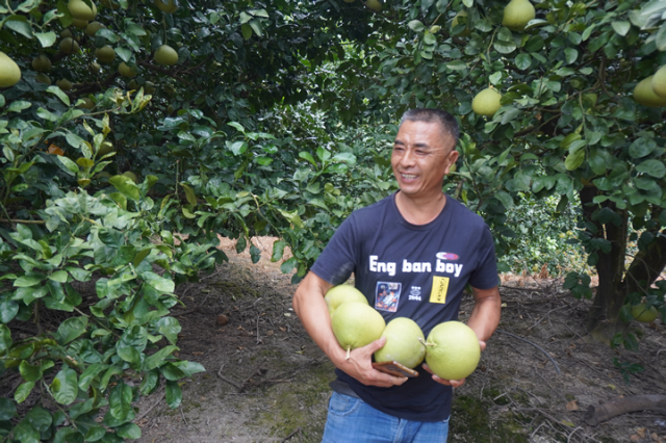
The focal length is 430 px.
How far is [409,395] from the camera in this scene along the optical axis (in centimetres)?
149

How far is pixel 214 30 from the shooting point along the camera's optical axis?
2.99 m

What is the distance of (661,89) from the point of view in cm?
154

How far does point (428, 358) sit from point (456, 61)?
1476 mm

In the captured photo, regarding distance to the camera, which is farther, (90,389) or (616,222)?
(616,222)

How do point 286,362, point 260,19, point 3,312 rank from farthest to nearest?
point 286,362 → point 260,19 → point 3,312

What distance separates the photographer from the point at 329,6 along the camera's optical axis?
350 cm

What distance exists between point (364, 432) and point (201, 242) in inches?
52.6

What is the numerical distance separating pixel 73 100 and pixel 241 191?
5.72 ft

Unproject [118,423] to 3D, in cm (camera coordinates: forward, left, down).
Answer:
(151, 75, 71)

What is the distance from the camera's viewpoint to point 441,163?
1493 mm

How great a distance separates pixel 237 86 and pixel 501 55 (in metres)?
1.96

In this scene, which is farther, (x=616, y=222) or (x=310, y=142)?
(x=310, y=142)

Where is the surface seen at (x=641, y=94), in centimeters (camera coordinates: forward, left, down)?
(170, -122, -50)

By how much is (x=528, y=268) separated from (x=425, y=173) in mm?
6294

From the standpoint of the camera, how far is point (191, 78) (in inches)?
134

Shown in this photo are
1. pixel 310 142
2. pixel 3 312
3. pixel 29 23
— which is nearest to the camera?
pixel 3 312

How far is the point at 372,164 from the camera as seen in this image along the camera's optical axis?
3.07m

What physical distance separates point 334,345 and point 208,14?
104 inches

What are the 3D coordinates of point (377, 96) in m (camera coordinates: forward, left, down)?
(3.36, -0.34, -0.98)

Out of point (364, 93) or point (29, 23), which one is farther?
point (364, 93)

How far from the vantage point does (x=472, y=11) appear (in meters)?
2.04

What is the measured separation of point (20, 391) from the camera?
53.3 inches
